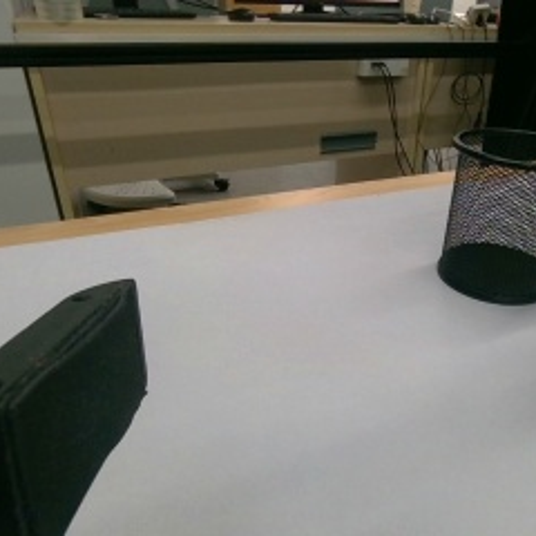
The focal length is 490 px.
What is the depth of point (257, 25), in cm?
134.2
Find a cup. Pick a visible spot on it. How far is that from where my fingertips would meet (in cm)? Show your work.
Where the fingertips would meet: at (359, 300), depth ~ 11.4 cm
Cup: at (523, 168), depth ~ 27.9 cm
Forward = object depth - fingertip depth = 27.9 - 11.4 = 16.5 cm
Right of the fingertips ~ 10.9 cm
Down from the fingertips ~ -6.5 cm
Total distance = sqrt(forward**2 + right**2 + down**2) = sqrt(16.5**2 + 10.9**2 + (-6.5)**2) = 20.8 cm
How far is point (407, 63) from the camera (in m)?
1.560
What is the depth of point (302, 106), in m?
1.511
